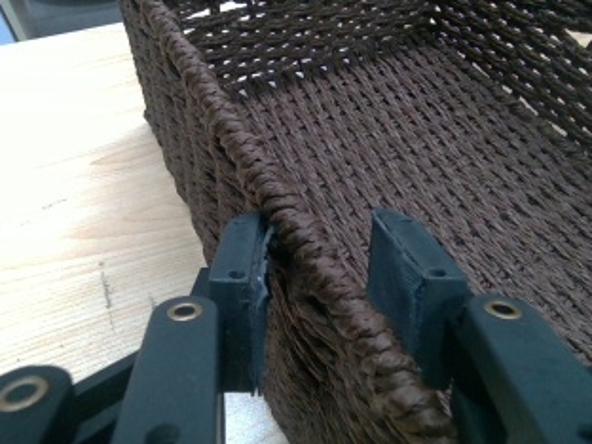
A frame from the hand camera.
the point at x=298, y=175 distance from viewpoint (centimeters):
25.7
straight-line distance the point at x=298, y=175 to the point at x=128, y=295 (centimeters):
12.1
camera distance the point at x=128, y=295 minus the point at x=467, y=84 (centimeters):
-10.8
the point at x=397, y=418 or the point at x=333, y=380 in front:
point at x=397, y=418
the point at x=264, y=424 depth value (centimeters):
17.7
